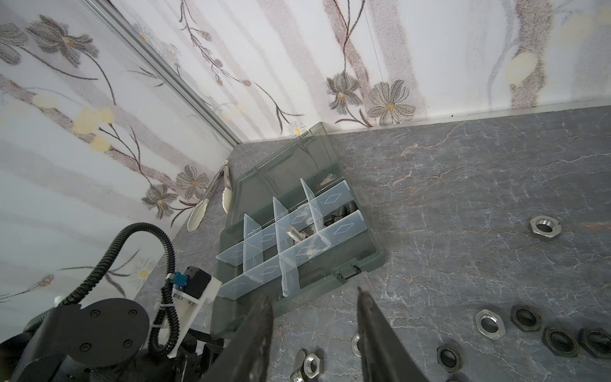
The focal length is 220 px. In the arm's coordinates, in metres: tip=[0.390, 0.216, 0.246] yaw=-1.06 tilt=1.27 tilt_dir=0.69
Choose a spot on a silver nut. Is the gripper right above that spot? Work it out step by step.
Silver nut: pixel (546, 227)
Where the gripper would land: (414, 362)
Error right in the image ≈ 0.184 m
Error up in the image ≈ 0.107 m
Image right, in the arm's axes = (cos(yaw), sin(yaw)) = (cos(-1.06), sin(-1.06)) = (0.489, -0.872)
Image up, in the arm's axes = (-sin(yaw), cos(yaw)) = (0.872, 0.489)
Move = error right × image right + error up × image up = 0.184 × (0.489, -0.872) + 0.107 × (0.872, 0.489) = (0.183, -0.108) m
Target = tip + move = (0.390, 0.216) + (0.183, -0.108) = (0.573, 0.108) m
Length of the move = √(0.183² + (-0.108)²) = 0.212 m
Lined up (within 0.02 m)? 0.212 ≥ 0.02, so no
